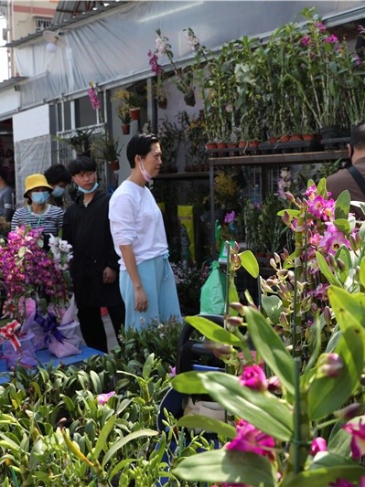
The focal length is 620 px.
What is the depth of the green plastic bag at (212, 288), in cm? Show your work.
Opposite edges: (215, 260), (215, 315)
True size: about 36.3 cm
Apparent size = 315 - 260 = 55 px
Distance from the camera = focal length * true size / apparent size = 620 * 36.3 / 55 = 409.2 cm
